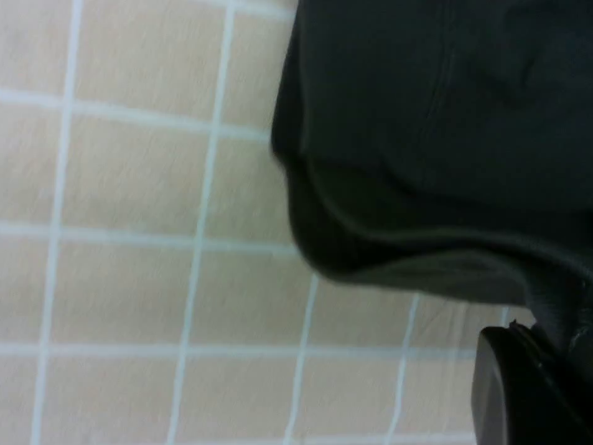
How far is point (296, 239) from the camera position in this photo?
21.2cm

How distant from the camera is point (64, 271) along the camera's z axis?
7.96 inches

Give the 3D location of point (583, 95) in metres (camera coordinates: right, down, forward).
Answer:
(0.111, -0.049, 0.215)

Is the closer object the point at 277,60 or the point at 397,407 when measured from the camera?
the point at 277,60

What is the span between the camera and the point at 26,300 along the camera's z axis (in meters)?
0.201

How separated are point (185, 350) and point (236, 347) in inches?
0.80

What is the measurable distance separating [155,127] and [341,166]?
0.228 ft

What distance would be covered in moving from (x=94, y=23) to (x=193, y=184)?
0.062 metres

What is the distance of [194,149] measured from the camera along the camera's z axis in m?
0.207

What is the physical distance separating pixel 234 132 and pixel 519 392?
14.6 centimetres

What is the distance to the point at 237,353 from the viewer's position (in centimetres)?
22.8

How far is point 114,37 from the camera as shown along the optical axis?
7.57 inches

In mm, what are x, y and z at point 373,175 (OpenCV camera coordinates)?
(30, -18, 218)

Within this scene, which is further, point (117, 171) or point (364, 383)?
point (364, 383)

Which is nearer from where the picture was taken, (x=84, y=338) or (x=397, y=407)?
(x=84, y=338)

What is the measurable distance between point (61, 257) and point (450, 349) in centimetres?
16.9

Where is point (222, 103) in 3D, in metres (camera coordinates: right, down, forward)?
(-0.027, -0.043, 0.206)

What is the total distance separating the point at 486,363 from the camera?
111 mm

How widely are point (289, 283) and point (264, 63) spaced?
0.086m

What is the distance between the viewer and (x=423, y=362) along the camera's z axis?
25.5cm

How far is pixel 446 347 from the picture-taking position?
25.5 cm
